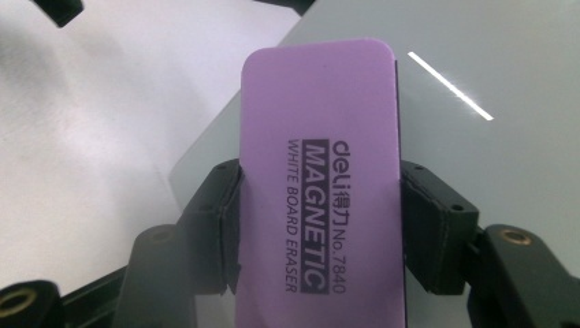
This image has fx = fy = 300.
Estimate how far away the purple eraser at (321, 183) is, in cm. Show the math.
True size ≈ 4.3 cm
Opposite edges: (242, 183), (398, 183)
Apparent size = 398 − 242 = 156 px
Depth = focal length × true size ÷ apparent size = 300 × 4.3 ÷ 156 = 8.3 cm
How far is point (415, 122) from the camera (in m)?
0.115
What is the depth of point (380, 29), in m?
0.126
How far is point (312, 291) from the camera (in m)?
0.076
